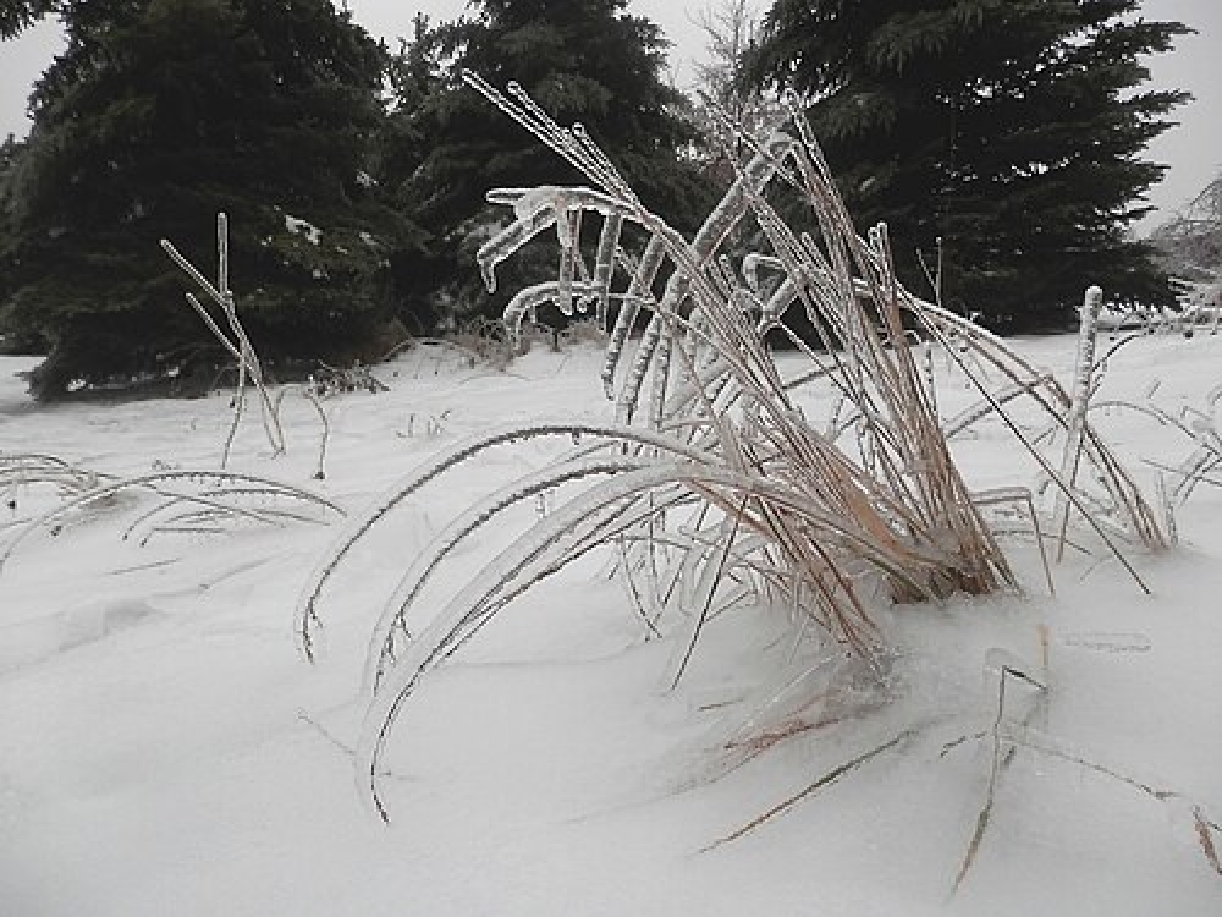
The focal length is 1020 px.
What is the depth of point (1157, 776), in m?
0.782
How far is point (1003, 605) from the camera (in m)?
0.984
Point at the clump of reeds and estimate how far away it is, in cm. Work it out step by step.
Location: (717, 429)
Endpoints: (321, 561), (1003, 348)
Size in the image = sqrt((1003 - 321)**2 + (561 - 348)**2) = 714 px
Physical size ~ 70.0 cm
Distance from the camera = focal length * physical size / size in the image = 1020 * 70.0 / 714 = 100.0 cm
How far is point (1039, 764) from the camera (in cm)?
80.7
